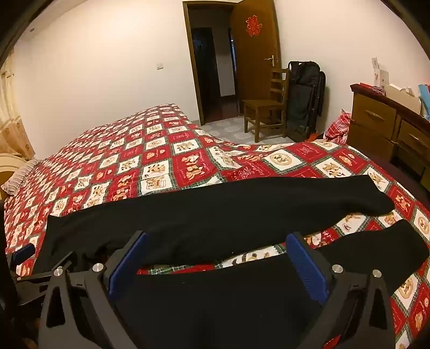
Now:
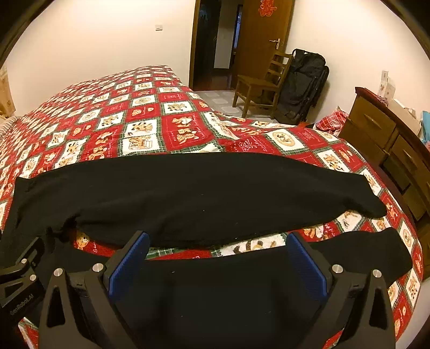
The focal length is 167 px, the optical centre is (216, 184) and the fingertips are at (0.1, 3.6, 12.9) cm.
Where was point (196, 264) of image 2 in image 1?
[203, 275]
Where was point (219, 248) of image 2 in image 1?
[221, 262]
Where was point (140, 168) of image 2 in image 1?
[156, 204]
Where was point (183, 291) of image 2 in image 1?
[191, 297]
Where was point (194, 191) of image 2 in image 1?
[200, 218]
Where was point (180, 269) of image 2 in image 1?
[189, 280]
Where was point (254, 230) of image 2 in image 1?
[249, 244]
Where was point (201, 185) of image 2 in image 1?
[206, 213]
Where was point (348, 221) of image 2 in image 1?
[349, 224]
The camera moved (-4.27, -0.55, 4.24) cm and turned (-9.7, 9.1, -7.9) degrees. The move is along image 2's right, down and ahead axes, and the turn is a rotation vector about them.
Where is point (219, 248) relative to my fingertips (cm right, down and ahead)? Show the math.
Match in image 1: (221, 262)
Lens distortion: small
With the camera's turn undone = (221, 262) rotated by (9.7, -9.1, 7.9) degrees = (186, 229)
Parallax in x = 186 - 219 = -33 px
Pixels from centre = 186 - 216 = -30 px
Depth = (focal length * move right - pixels from centre * move ahead) / parallax = (167 * (-4.27) - (-30) * 4.24) / (-33) = (-713.09 - (-127.2)) / (-33) = -585.89 / (-33) = 17.8 cm
Right of the camera: about 0.4 cm
Down from the camera: about 7.2 cm
Offset = (right, down, depth) - fingertips = (0.4, 7.2, 17.8) - (0.1, 3.6, 12.9) = (0.3, 3.6, 4.9) cm
Between the fingers? no
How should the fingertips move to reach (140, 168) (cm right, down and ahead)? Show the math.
Match in image 1: (156, 204)
Lens distortion: too large to triangulate
Depth by eye: about 24.5 cm
Right of the camera: about -12.1 cm
Down from the camera: about -2.5 cm
Offset = (right, down, depth) - fingertips = (-12.1, -2.5, 24.5) - (0.1, 3.6, 12.9) = (-12.2, -6.1, 11.6) cm
Between the fingers? no
